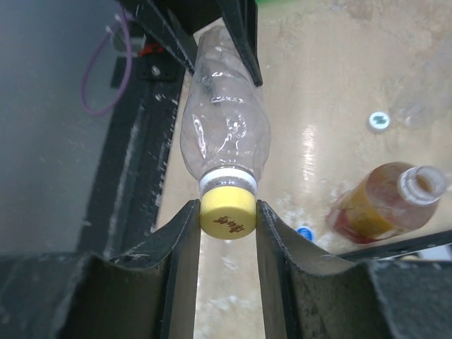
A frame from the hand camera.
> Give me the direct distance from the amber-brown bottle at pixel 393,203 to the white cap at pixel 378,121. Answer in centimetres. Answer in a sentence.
I'd say 21.7 centimetres.
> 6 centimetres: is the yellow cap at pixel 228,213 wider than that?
No
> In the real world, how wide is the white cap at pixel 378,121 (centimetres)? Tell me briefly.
About 3.2 centimetres across.
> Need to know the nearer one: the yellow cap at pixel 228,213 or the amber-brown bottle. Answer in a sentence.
The yellow cap sits closer.
